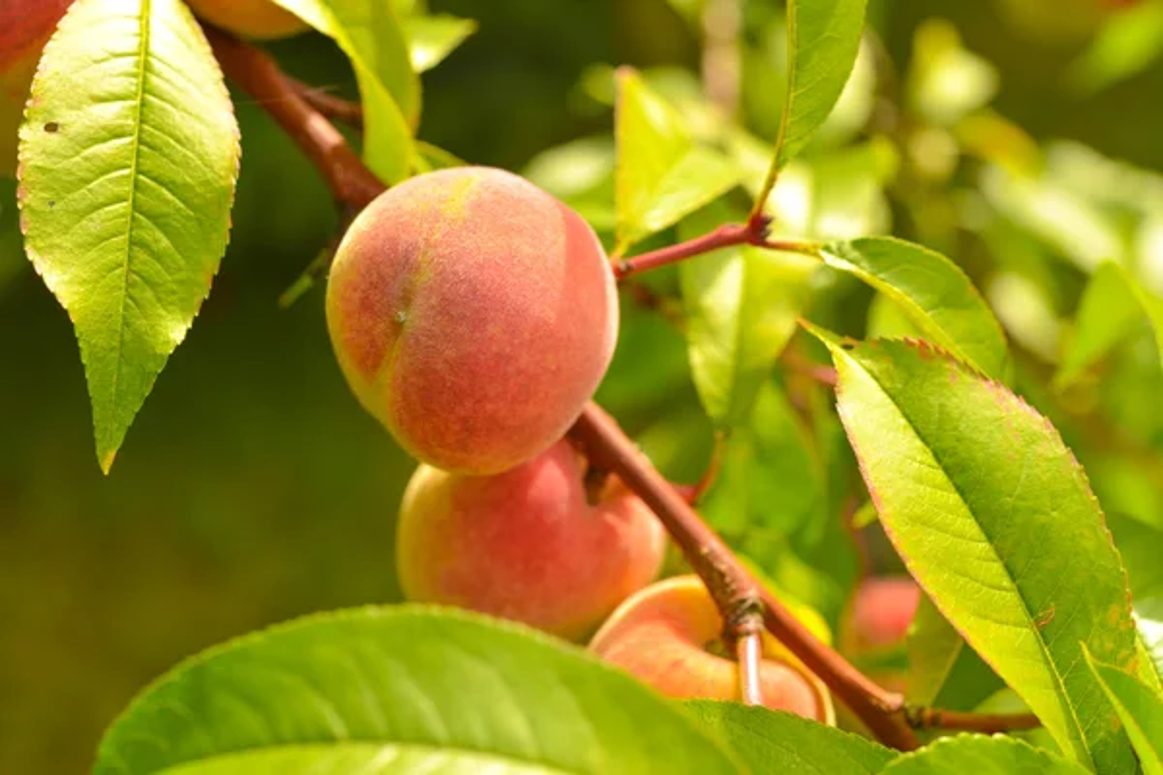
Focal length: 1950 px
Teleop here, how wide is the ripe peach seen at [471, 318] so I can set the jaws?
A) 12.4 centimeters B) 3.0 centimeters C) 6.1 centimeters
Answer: C)
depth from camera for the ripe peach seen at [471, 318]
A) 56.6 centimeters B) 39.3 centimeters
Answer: B)
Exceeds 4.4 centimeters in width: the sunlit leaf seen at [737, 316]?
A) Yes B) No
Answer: B)
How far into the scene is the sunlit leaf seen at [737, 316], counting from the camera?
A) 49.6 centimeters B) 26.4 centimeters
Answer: A)
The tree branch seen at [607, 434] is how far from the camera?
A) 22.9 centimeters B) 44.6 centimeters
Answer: B)
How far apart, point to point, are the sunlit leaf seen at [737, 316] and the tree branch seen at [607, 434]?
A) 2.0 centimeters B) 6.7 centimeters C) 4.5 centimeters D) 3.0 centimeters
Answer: B)
